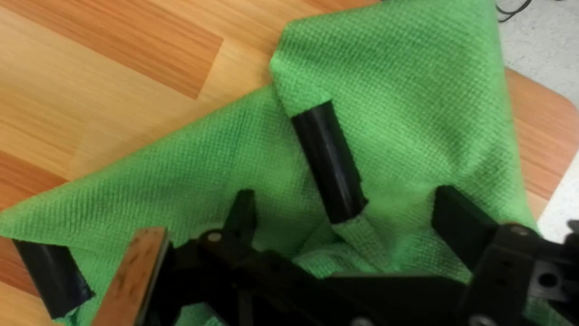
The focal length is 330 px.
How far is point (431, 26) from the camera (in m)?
0.13
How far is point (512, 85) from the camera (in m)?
0.16
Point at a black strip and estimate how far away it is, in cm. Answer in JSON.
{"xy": [59, 281], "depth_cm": 15.2}
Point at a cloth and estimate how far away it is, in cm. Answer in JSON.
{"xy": [396, 58], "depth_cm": 14.0}
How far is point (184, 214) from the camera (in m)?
0.16
